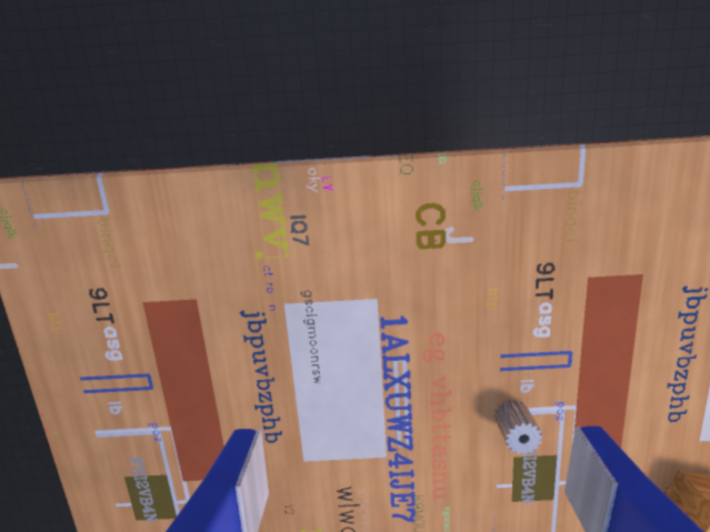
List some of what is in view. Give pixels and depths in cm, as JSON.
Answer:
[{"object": "gear", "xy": [518, 427], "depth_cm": 22.8}]

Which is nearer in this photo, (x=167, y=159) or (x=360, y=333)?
(x=360, y=333)

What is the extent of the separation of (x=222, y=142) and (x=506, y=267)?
0.765 m

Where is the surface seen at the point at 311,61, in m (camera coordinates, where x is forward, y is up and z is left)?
(0.813, 0.389, 0.083)

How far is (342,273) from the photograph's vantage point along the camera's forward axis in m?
0.231

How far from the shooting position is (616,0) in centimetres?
76.2

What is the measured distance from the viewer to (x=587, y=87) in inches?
31.69

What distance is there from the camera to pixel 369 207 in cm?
22.0

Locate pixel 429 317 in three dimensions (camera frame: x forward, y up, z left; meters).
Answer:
(0.236, -0.029, -0.042)

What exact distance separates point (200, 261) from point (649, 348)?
257mm

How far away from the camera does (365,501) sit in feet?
0.896

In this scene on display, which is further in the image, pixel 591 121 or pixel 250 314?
pixel 591 121

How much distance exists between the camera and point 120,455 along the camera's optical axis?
0.883 ft

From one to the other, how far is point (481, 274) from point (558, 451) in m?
0.128

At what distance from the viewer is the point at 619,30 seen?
2.545 ft

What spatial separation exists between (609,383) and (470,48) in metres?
0.735

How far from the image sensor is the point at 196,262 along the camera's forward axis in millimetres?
232

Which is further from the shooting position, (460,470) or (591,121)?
(591,121)
